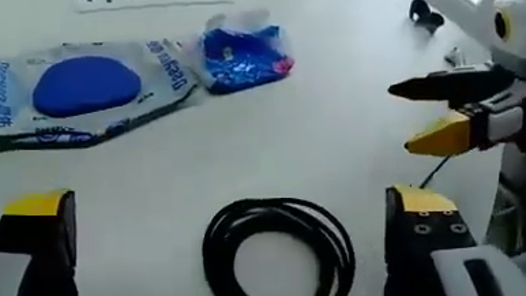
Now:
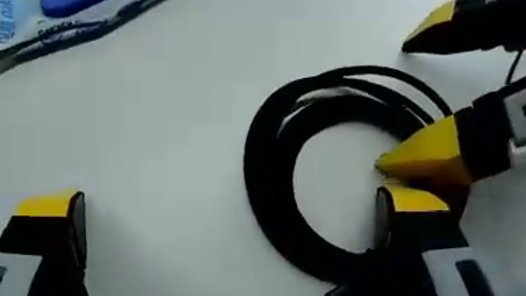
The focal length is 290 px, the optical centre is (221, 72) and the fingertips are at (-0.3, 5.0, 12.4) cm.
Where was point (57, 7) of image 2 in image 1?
[50, 106]
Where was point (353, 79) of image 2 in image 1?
[285, 207]
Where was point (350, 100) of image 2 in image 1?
[282, 219]
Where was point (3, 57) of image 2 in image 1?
out of view
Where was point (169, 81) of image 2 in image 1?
[146, 198]
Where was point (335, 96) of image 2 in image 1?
[271, 215]
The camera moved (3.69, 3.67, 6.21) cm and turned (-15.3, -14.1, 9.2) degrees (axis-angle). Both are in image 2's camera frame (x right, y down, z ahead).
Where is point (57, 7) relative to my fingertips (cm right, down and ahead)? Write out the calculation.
In image 1: (50, 106)
Lens distortion: large, but it mostly cancels out here
Without the rotation = (50, 106) rotated by (15.3, 14.1, -9.2) degrees = (137, 47)
Disparity in x = 137 - 57 = 80 px
Pixels from centre = 137 - 221 = -84 px
Depth = (focal length · move right - pixels from centre · move ahead) / disparity = (290 · 3.69 - (-84) · 6.21) / 80 = (1070.1 - (-521.64)) / 80 = 1591.74 / 80 = 19.9 cm
Right of the camera ≈ -13.0 cm
Down from the camera ≈ -5.2 cm
Offset = (right, down, depth) - fingertips = (-13.0, -5.2, 19.9) - (-0.3, 5.0, 12.4) = (-12.7, -10.2, 7.5) cm
Would the fingertips close on that exact spot? no
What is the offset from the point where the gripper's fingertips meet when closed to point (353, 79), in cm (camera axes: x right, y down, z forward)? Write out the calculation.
In image 1: (285, 207)
Lens distortion: too large to triangulate
Depth by eye ≈ 14.8 cm
Right of the camera ≈ 7.2 cm
Down from the camera ≈ 0.4 cm
Offset = (right, down, depth) - fingertips = (7.2, 0.4, 14.8) - (-0.3, 5.0, 12.4) = (7.5, -4.6, 2.4) cm
Would the fingertips close on that exact spot? no
